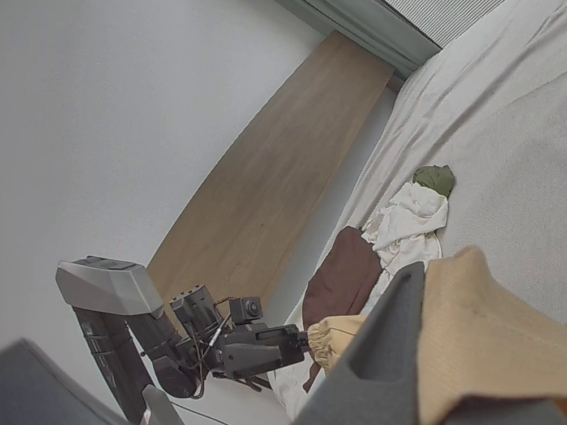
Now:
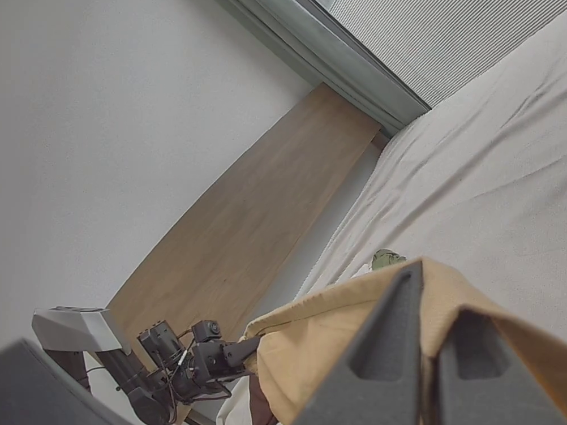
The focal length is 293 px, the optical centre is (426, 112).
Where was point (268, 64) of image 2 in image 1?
[278, 17]
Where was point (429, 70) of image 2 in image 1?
[440, 10]
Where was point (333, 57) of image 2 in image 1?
[345, 3]
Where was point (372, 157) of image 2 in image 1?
[388, 98]
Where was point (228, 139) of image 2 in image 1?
[249, 91]
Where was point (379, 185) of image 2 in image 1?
[404, 120]
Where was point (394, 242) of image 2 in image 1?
[433, 158]
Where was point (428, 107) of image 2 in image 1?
[439, 47]
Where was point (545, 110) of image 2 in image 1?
[566, 25]
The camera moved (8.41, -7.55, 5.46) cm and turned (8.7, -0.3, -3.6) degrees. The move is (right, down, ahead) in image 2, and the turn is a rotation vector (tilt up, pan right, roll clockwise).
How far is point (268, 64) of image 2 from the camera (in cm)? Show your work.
Same point in image 1: (278, 17)
Lens distortion: too large to triangulate
Depth by eye ≈ 140.8 cm
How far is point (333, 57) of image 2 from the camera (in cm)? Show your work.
Same point in image 1: (345, 3)
Lens distortion: too large to triangulate
Depth by eye ≈ 130.9 cm
